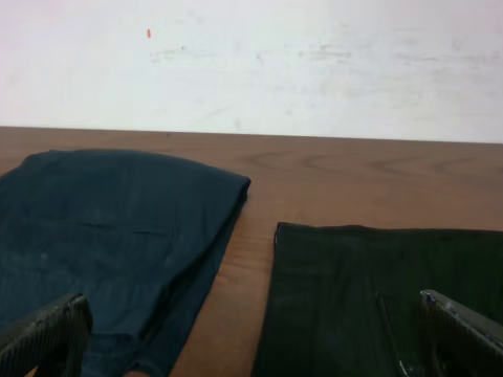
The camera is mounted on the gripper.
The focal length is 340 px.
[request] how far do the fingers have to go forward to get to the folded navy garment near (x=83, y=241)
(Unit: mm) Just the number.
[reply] 177
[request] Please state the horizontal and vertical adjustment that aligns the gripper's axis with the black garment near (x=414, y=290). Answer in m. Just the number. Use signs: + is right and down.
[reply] 0.143, 0.141
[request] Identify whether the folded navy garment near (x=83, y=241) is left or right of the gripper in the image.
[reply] left
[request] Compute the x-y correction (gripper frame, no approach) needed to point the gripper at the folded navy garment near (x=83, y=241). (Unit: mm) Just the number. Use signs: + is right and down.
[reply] -150, 100
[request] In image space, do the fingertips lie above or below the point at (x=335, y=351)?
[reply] above
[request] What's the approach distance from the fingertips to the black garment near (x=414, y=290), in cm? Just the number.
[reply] 16.0
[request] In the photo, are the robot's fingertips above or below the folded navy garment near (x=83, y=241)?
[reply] below
